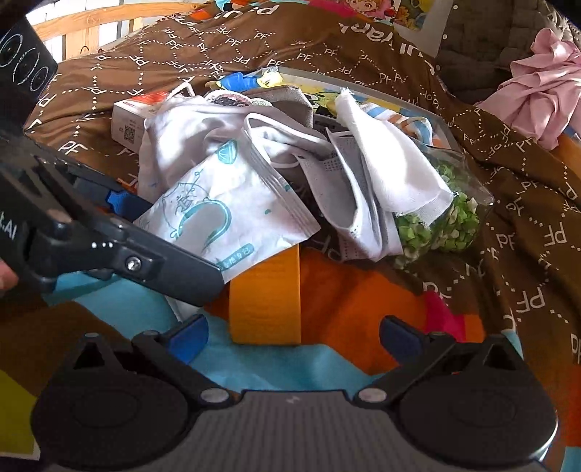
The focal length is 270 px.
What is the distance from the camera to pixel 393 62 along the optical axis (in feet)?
1.66

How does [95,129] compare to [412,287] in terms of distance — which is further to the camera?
[95,129]

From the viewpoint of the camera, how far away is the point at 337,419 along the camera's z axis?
0.05 meters

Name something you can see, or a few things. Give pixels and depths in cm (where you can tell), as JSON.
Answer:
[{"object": "orange-yellow fabric band", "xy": [266, 297]}, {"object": "grey pleated face mask", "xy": [349, 189]}, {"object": "folded white rag", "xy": [385, 159], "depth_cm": 16.8}]

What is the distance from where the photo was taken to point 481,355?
6.5 centimetres

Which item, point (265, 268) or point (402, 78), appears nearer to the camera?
point (265, 268)

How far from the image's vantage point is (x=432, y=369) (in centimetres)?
6.5

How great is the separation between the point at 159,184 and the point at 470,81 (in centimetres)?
84.4

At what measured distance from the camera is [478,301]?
0.585ft

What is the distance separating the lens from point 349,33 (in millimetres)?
526

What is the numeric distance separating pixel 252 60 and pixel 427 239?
0.55 metres

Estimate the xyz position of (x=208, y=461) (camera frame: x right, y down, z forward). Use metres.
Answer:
(-0.015, 0.037, 0.036)

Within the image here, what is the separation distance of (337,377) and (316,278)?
0.07 meters

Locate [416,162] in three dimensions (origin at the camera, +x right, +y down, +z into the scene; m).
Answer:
(0.090, -0.067, 0.176)

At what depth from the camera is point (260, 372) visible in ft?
0.41

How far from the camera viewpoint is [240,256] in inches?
5.62

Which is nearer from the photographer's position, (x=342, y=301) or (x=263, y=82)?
(x=342, y=301)

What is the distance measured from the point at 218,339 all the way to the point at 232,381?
0.127 feet
